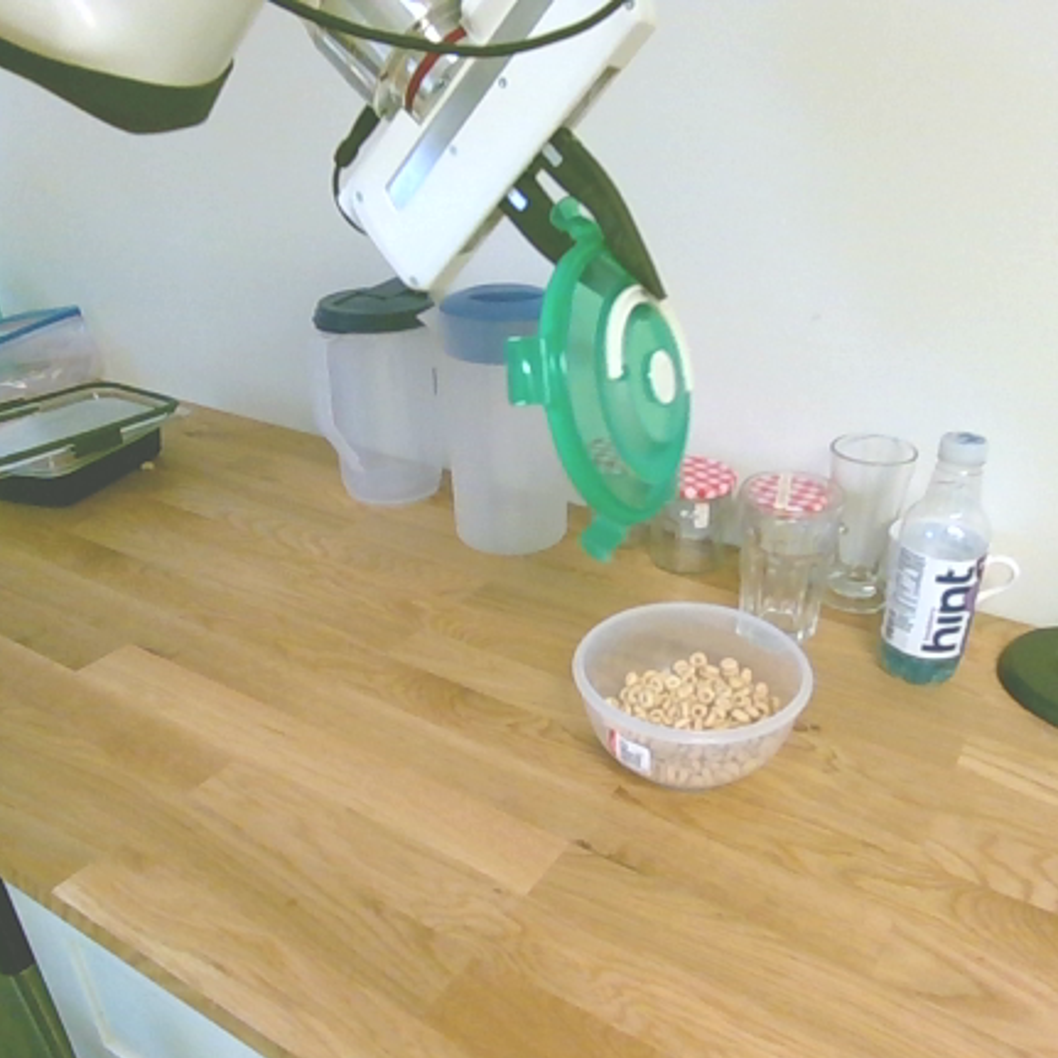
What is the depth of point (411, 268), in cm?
56.5
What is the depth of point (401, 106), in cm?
53.9
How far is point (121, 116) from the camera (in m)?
0.468
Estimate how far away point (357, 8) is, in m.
0.489
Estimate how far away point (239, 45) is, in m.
0.480
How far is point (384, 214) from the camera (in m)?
0.557
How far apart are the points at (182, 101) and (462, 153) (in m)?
0.141
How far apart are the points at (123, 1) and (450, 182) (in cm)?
17.2
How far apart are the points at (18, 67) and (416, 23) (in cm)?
18.4
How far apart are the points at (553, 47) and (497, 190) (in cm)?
7.6
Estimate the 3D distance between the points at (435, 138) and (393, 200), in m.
0.043
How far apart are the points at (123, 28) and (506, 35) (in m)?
0.182
